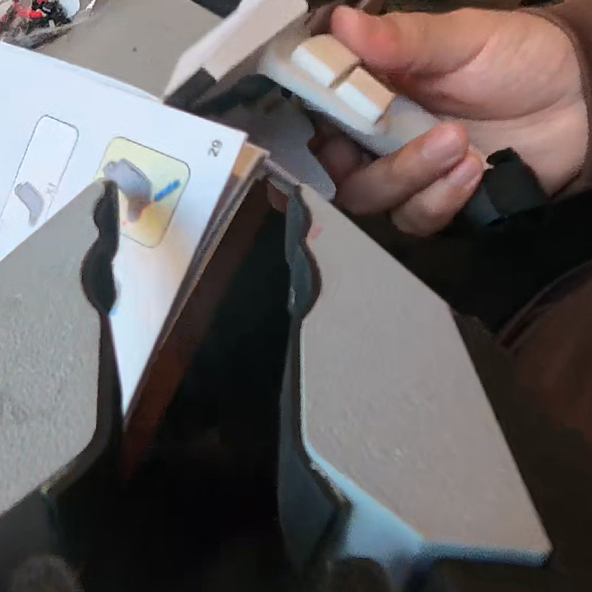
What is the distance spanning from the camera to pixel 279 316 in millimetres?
267

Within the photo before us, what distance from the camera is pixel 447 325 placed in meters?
0.096

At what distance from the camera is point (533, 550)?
69 mm

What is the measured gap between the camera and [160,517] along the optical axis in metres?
0.219

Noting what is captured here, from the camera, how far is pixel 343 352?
0.089m

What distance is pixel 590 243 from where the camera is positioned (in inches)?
13.70

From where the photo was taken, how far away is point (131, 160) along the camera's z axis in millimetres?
155

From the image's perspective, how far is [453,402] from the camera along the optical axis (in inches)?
3.32
